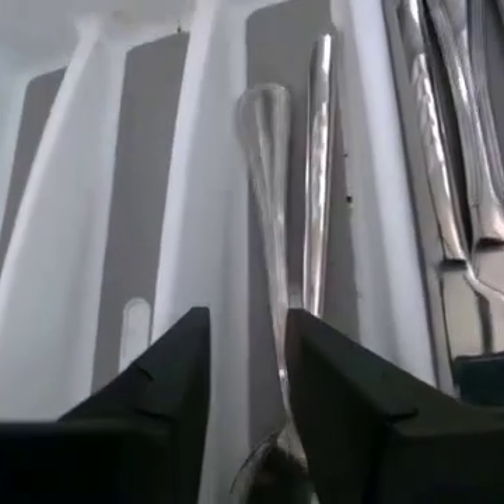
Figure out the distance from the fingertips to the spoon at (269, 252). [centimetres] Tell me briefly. The spoon at (269, 252) lies roughly 4.2 cm from the fingertips.
